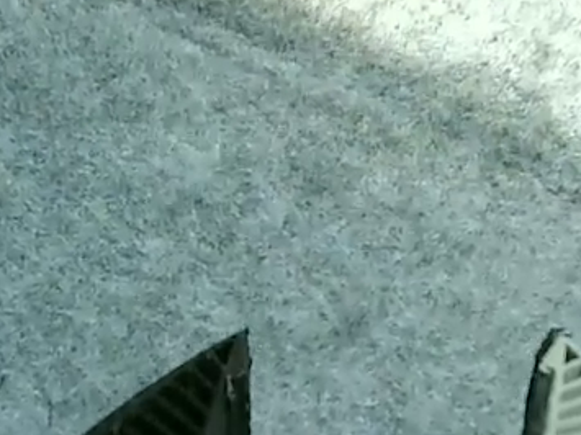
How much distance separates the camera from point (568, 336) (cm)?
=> Point (568, 336) sits 16.3 centimetres from the camera.
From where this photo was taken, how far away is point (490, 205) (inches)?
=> The camera is separated from point (490, 205) by 6.5 inches.
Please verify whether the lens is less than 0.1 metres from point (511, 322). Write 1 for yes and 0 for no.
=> 0
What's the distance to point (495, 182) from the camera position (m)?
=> The z-distance from the camera to point (495, 182) is 0.165 metres.
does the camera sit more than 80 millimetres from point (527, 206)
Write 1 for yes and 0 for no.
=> 1
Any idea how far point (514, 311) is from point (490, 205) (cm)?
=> The segment joining point (514, 311) and point (490, 205) has a length of 2.4 centimetres.
